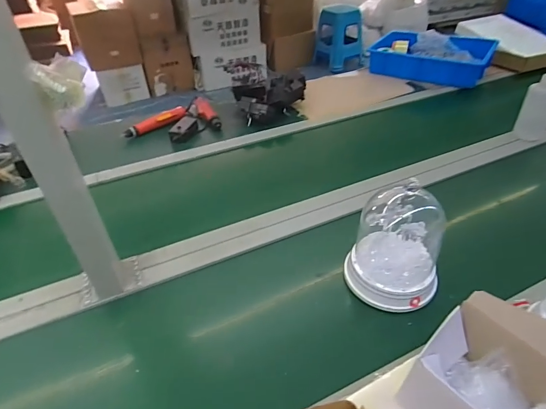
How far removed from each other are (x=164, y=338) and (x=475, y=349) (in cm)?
56.7

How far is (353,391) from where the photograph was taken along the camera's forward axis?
0.476m

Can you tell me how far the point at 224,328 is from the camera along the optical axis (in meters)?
0.753

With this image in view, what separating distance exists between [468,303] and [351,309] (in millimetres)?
244

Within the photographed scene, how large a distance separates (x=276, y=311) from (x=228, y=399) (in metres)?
0.188

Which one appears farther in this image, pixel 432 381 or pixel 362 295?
pixel 362 295

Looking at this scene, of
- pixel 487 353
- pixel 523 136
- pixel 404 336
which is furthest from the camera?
pixel 523 136

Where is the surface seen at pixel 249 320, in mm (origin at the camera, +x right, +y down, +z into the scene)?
(-50, 246, 759)

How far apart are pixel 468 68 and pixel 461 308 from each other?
3.372ft

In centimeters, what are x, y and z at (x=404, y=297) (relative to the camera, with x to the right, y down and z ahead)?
(20.9, 14.7, 57.2)

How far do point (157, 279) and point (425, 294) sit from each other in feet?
1.521

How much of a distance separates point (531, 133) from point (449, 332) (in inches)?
28.97

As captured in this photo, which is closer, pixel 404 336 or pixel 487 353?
pixel 487 353

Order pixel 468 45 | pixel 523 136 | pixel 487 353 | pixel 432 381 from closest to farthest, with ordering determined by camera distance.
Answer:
pixel 432 381, pixel 487 353, pixel 523 136, pixel 468 45

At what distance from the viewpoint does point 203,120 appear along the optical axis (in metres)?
1.113

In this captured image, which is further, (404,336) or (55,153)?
(404,336)

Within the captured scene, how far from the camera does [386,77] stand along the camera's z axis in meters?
1.324

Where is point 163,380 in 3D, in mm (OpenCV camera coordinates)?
(-220, 352, 722)

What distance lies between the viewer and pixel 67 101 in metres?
0.466

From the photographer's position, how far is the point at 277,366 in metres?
0.680

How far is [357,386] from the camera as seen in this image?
0.483 metres

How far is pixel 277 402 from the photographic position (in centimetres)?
65.6

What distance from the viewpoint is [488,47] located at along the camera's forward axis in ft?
4.071
